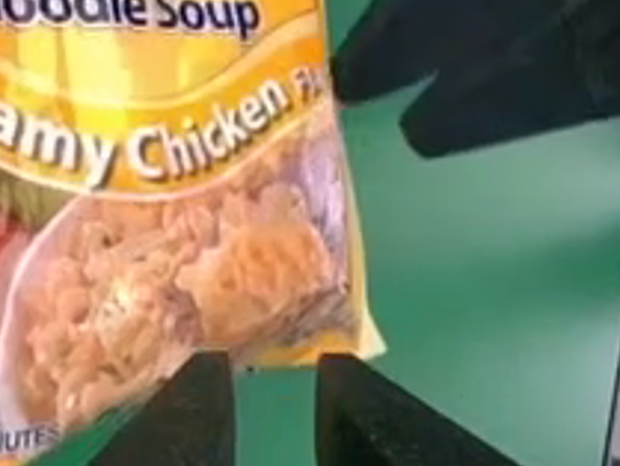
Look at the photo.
Who's closer to the camera, point (152, 117) or point (212, 452)? Use a full sentence.
Of point (152, 117) and point (212, 452), the camera is closer to point (212, 452).
For this image, determine the depth of point (143, 238). [centimetres] Tell me briefly.
Point (143, 238) lies at roughly 16.2 centimetres from the camera.
Which is nearer in depth, point (167, 129) or point (387, 437)? Use a full sentence.
Of point (167, 129) and point (387, 437), the lower depth value goes to point (387, 437).
Point (54, 381) — depth in centimetres? Tell me briefly.
The photo places point (54, 381) at a depth of 14.7 centimetres.
what is distance of point (10, 241) to the camera
[centimetres] Use a full sentence.
From where the picture was taken, point (10, 241) is about 14.2 centimetres away.
